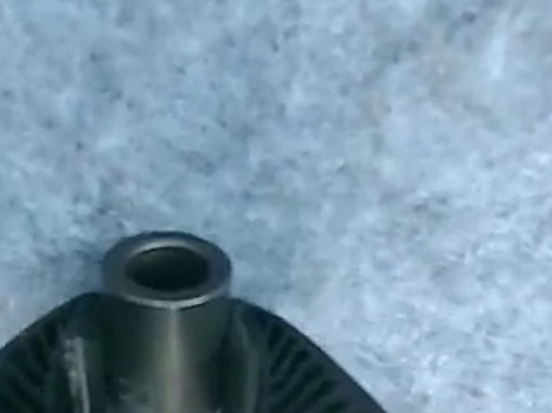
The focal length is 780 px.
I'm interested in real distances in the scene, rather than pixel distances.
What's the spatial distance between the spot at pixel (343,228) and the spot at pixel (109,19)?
4.3 centimetres

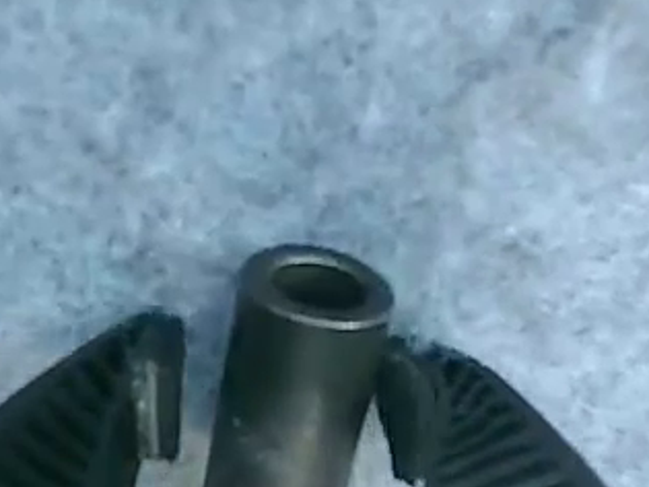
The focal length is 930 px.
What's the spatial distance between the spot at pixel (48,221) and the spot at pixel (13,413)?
2.5 centimetres

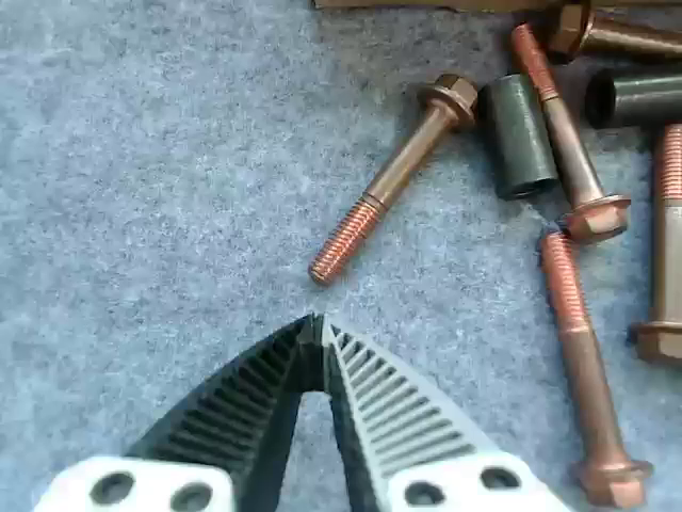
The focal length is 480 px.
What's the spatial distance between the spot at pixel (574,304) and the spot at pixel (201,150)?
12.1 centimetres

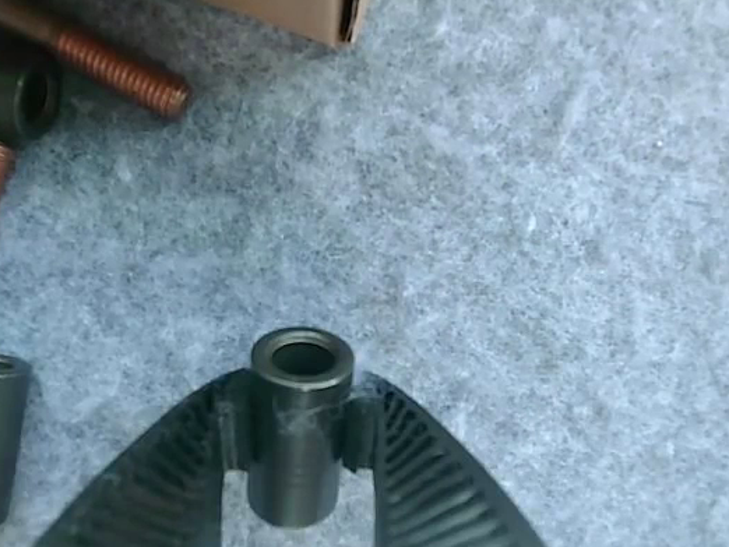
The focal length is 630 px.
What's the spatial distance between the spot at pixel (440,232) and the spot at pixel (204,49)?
5.9 centimetres

